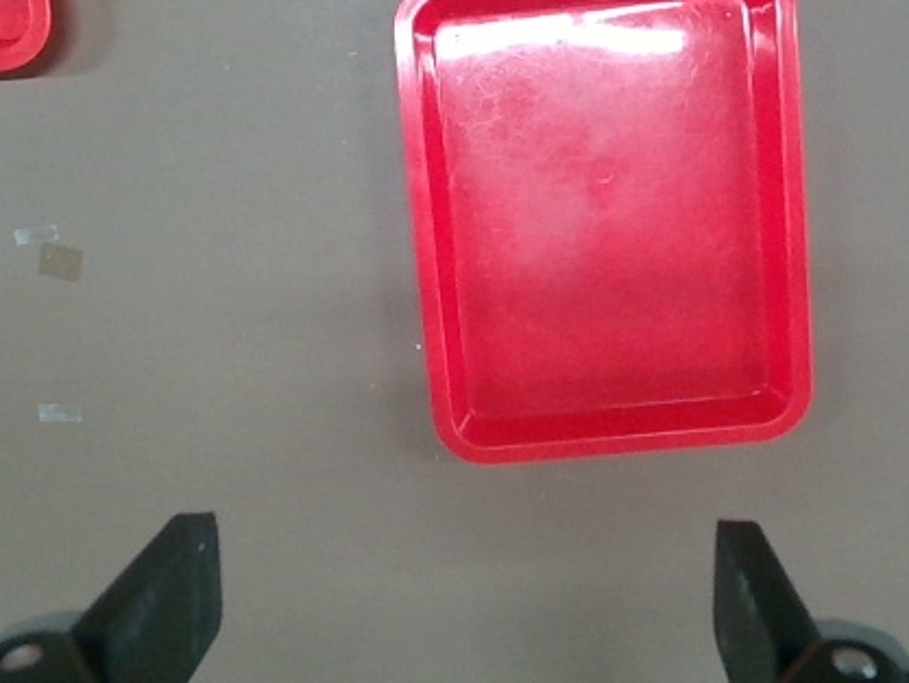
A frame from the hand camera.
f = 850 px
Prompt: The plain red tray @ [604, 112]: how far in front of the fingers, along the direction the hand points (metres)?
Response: 0.433 m.

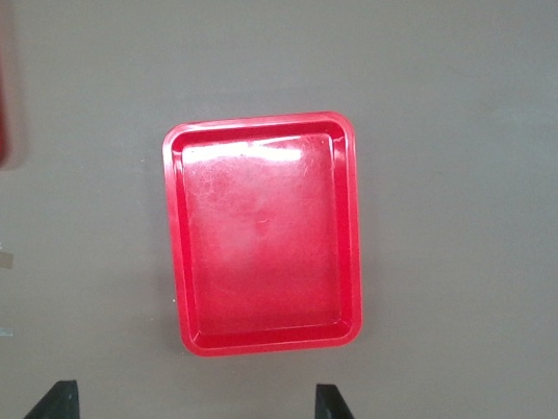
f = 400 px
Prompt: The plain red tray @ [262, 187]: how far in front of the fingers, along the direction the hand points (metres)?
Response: 0.432 m.

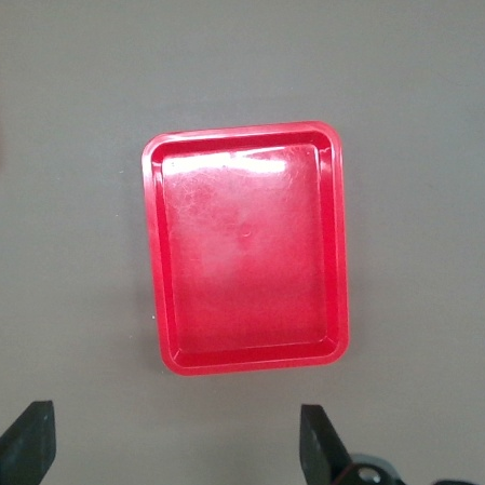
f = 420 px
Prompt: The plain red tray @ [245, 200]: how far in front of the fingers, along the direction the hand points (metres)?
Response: 0.431 m.

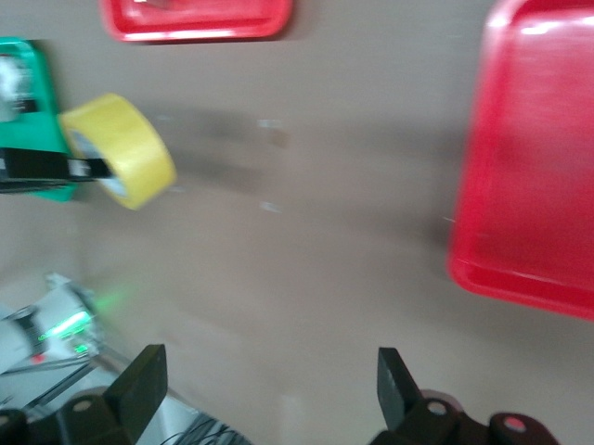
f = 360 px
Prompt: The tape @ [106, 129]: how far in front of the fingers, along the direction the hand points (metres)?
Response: 0.185 m.

